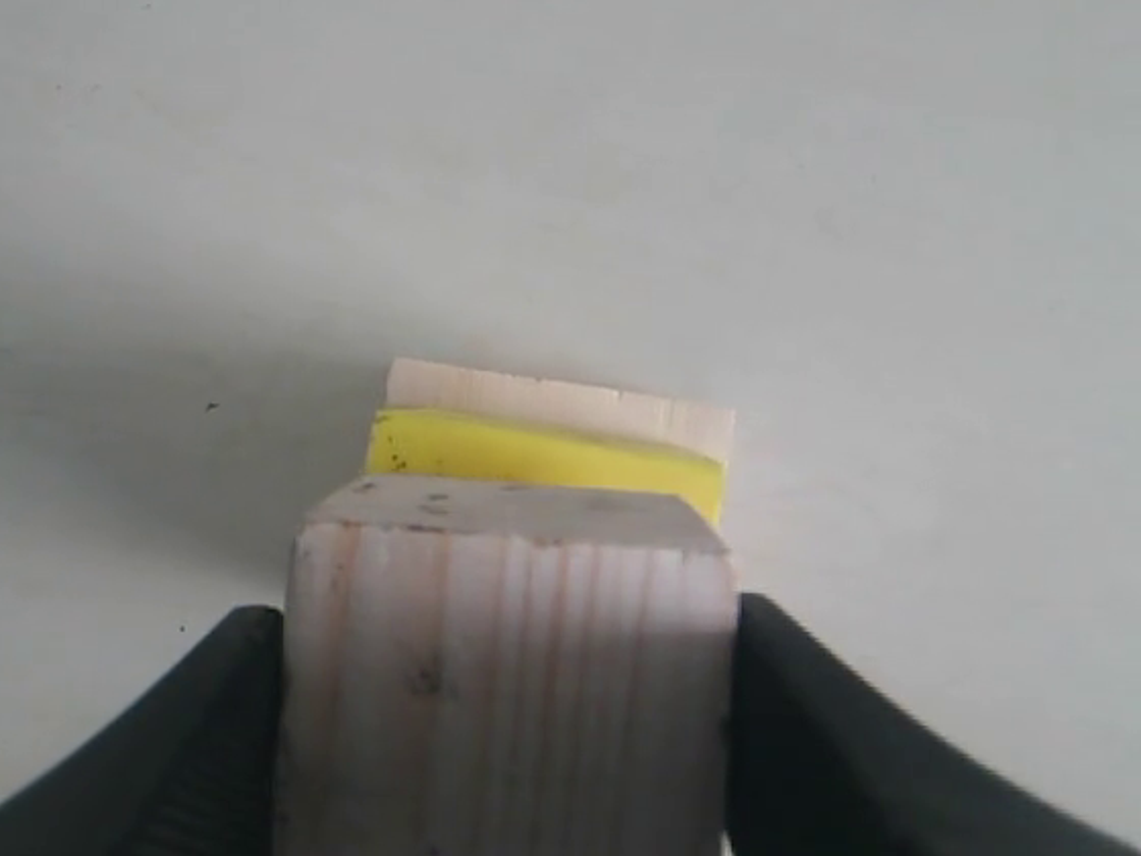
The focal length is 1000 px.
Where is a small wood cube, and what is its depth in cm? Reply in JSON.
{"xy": [510, 649], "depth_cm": 10.7}
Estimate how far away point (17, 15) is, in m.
0.33
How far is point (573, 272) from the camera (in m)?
0.31
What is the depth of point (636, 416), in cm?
22.8
